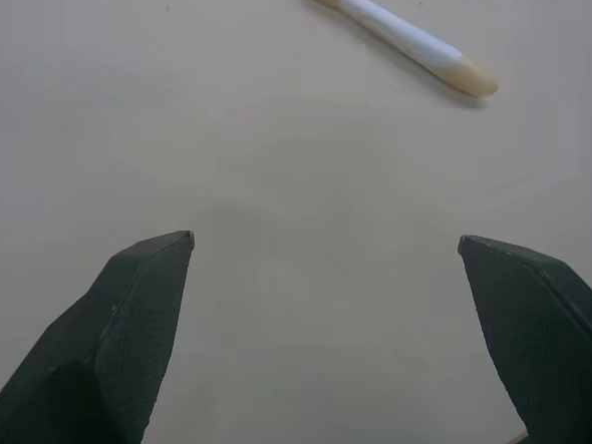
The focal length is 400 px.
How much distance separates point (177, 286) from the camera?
90 millimetres

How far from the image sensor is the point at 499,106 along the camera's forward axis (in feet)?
0.595

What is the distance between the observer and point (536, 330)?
68mm

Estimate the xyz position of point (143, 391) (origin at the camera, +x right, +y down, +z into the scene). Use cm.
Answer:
(-2.7, 3.0, 7.0)

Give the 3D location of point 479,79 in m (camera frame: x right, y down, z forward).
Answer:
(0.086, -0.067, 0.184)

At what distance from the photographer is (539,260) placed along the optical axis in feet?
0.239

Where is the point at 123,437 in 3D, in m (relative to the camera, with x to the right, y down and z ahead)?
(-0.028, 0.035, 0.063)

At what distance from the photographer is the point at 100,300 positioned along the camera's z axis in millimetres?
64

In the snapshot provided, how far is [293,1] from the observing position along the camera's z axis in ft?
0.727

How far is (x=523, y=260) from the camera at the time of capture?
73mm

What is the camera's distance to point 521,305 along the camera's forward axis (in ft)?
0.239

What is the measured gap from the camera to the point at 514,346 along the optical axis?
7.4cm

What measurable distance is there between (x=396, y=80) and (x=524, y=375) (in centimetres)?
15.7

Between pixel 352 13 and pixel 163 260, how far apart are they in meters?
0.187

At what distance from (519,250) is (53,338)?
86 millimetres

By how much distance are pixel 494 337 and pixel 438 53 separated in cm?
15.6
